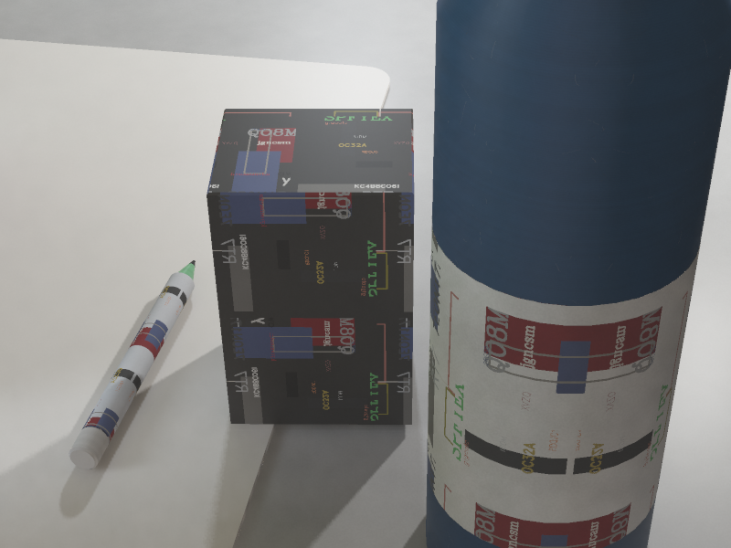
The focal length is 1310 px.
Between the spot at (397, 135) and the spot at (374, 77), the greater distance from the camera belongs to the spot at (374, 77).
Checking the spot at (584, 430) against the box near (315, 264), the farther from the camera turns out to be the box near (315, 264).
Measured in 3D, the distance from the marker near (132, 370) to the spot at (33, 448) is 55 millimetres.
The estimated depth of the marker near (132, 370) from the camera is 589 millimetres.
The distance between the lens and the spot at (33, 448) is 568 millimetres.
